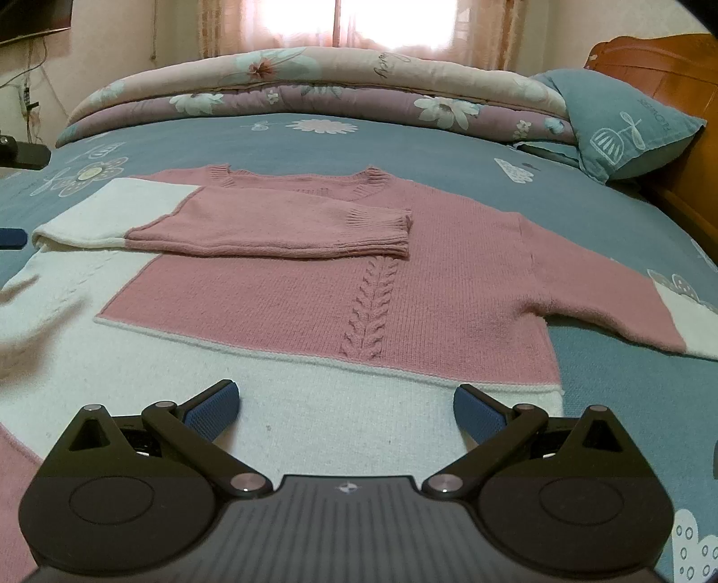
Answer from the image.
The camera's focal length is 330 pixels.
Question: Give me the depth of the spot at pixel column 89, row 413. Measure in inches.
Answer: 2.7

Question: Give me the depth of the spot at pixel column 500, row 43. Measure in inches.
Answer: 57.3

Question: Give me the depth of the spot at pixel column 203, row 316. Measure in inches.
Answer: 7.1

Question: Give me the depth of the spot at pixel column 294, row 137. Measure in inches.
Answer: 20.8

Question: Give me the depth of the spot at pixel column 501, row 63. Measure in inches.
Answer: 61.0

Question: Give me the depth of the spot at pixel column 578, row 233. Measure in inches.
Answer: 13.0

Question: Is the separation between the spot at pixel column 128, row 148 and the camera under 10 inches?
Answer: no

